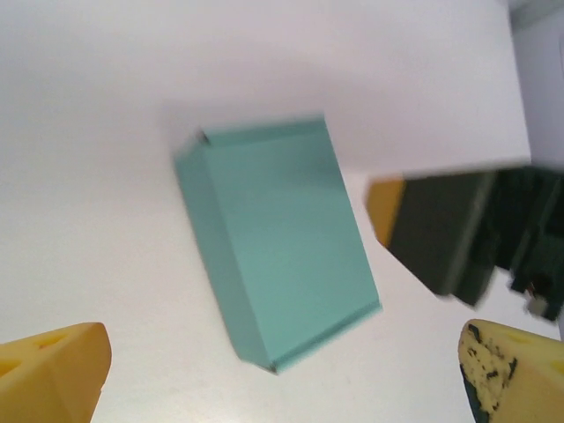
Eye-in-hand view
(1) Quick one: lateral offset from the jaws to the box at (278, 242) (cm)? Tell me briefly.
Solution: About 0.4 centimeters to the left, I think.
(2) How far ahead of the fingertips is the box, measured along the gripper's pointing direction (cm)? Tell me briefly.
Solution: 11.4 centimeters forward.
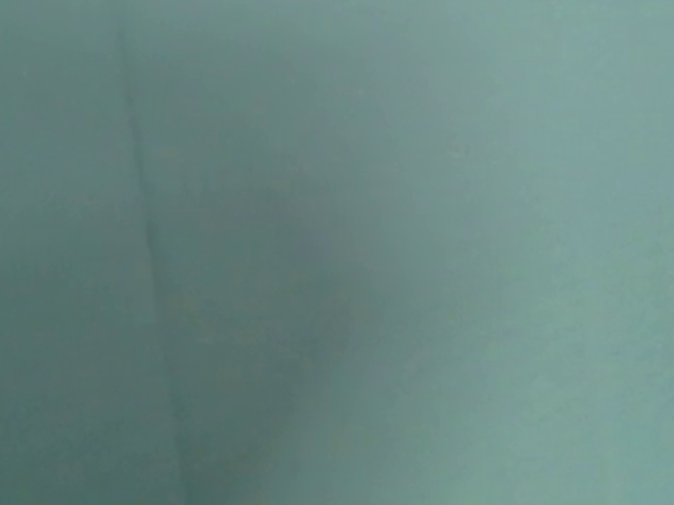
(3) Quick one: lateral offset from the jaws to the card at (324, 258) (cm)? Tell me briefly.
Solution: About 0.8 centimeters to the left, I think.
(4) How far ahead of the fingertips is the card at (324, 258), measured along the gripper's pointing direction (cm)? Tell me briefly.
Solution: 5.1 centimeters forward.
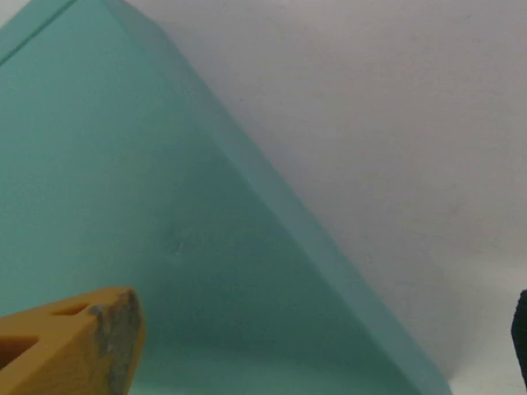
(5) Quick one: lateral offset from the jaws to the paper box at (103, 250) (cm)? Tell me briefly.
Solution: About 5.5 centimeters to the left, I think.
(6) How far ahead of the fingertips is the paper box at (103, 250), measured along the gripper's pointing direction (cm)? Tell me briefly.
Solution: 1.8 centimeters forward.
